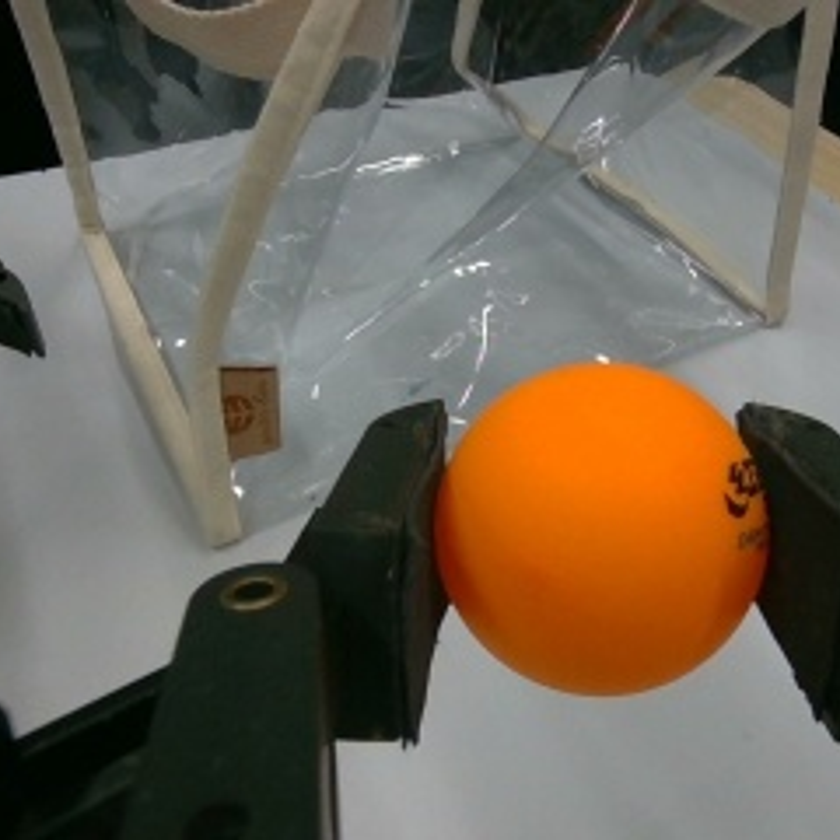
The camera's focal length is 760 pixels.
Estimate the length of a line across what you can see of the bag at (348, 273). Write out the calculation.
Physical span ~ 30.2 cm
Edge pixels: (96, 273), (789, 273)
Span in the image = 789 - 96 = 693 px
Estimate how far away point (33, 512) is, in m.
0.25
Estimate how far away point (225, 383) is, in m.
0.23
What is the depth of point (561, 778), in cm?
20.2
